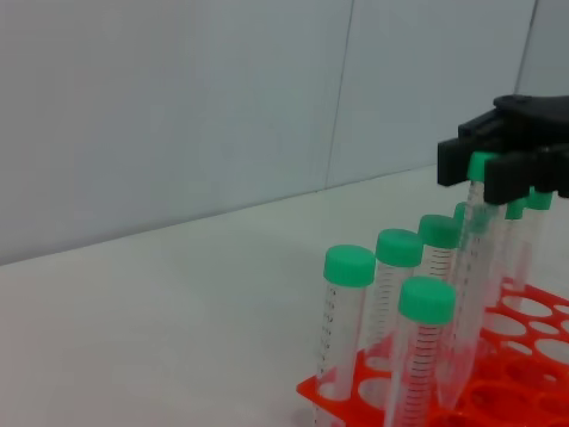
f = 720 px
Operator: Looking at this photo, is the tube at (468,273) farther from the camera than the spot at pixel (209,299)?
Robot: no
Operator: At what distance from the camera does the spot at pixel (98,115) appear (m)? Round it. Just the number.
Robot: 0.54
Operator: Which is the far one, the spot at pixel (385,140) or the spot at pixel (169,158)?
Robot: spot at pixel (385,140)
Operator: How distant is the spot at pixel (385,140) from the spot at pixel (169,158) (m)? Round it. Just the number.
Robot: 0.30
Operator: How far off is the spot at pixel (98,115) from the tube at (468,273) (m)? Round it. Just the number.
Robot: 0.33
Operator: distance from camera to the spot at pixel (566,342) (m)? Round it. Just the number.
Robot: 0.40
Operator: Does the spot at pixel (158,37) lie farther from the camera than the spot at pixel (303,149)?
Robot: no
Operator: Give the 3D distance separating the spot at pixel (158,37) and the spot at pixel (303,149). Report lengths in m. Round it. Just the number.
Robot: 0.21
